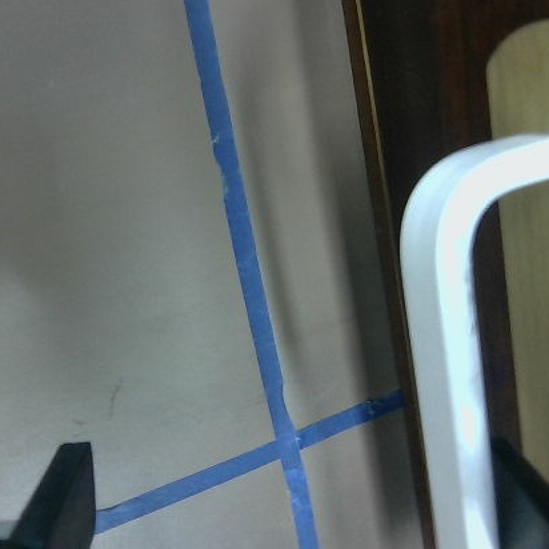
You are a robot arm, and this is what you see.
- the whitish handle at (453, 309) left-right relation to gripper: right
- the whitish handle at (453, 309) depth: 139 millimeters
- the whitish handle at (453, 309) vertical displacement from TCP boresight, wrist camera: up: 42 millimeters
